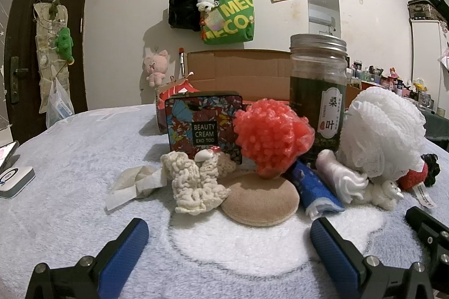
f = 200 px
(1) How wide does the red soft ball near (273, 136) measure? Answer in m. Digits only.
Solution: 0.044
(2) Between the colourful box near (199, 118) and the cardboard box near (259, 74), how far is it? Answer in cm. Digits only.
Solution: 36.8
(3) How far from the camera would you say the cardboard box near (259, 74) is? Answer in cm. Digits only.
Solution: 46.2
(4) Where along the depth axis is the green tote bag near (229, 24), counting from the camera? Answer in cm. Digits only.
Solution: 92.8
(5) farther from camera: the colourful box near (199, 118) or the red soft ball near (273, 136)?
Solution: colourful box
